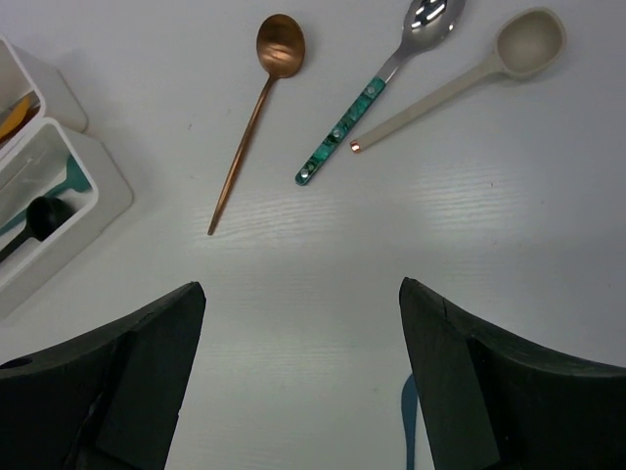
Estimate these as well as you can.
**Whether the teal-handled utensil at (431, 19) is to the gripper's right.**
Yes

**In 3D, how far are the fingertips from the black spoon at (46, 212)?**
37.6 cm

**Robot, how far forward along the gripper's pointing direction is the teal-handled utensil at (431, 19) from your fingertips?**
24.7 cm

**How far is the copper spoon at (281, 38) from the end effector fingertips?**
27.0 cm

